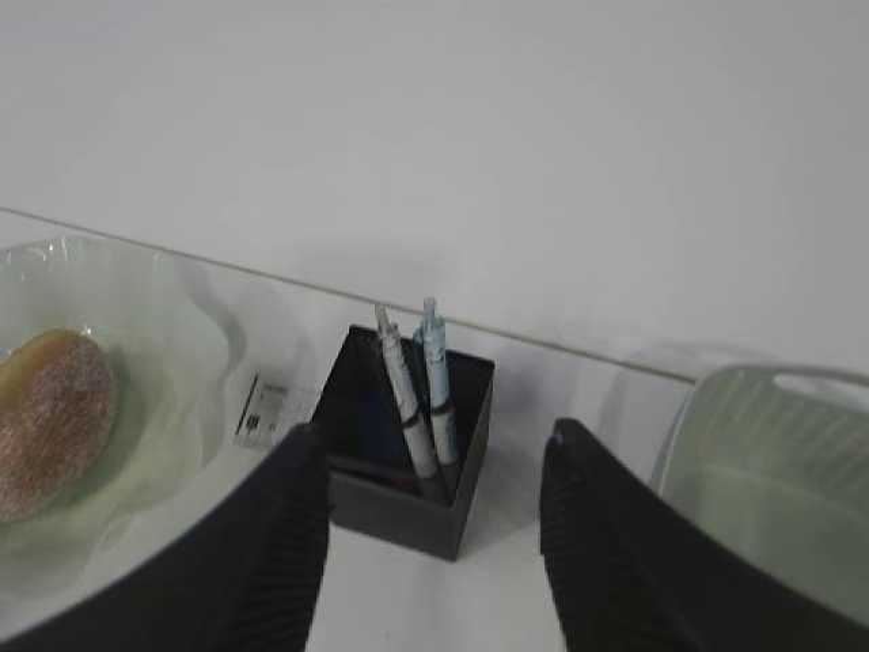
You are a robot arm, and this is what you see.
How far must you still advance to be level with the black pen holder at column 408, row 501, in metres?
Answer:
It's 0.123m.
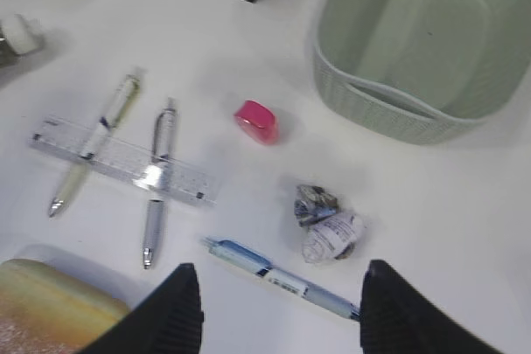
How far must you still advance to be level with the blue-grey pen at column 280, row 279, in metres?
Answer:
It's 0.177m.
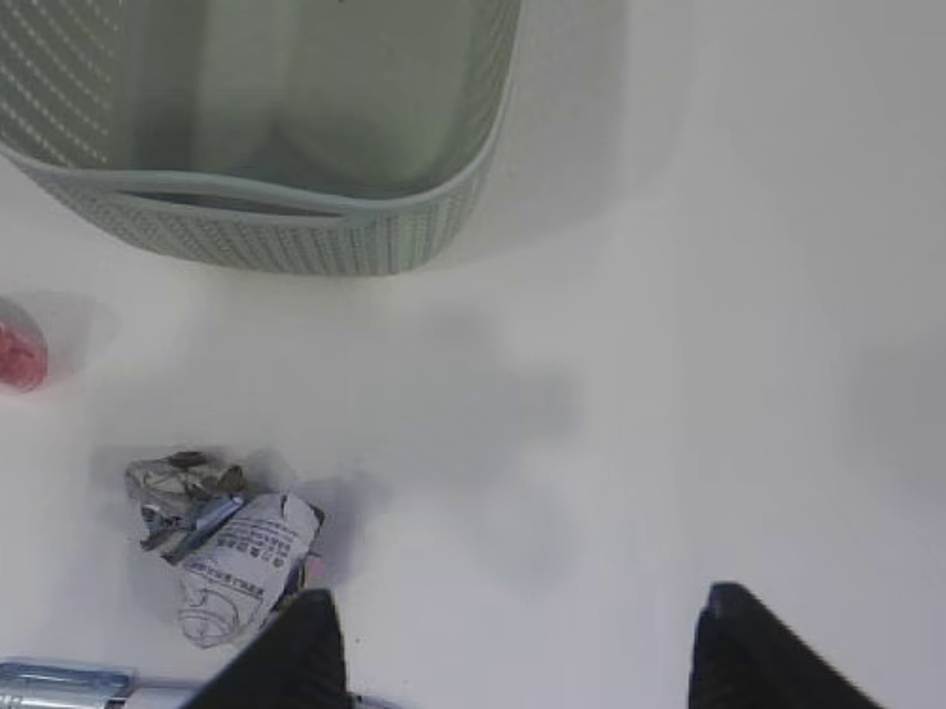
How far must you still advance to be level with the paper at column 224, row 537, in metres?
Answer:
It's 0.155m.
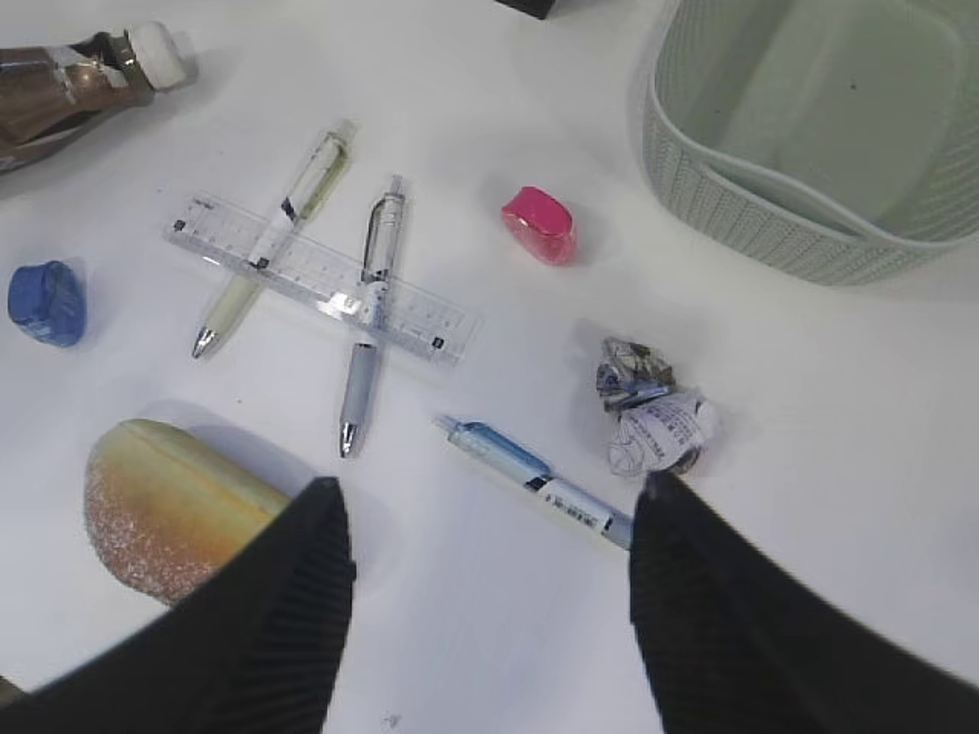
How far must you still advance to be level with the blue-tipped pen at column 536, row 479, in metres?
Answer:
It's 0.190m.
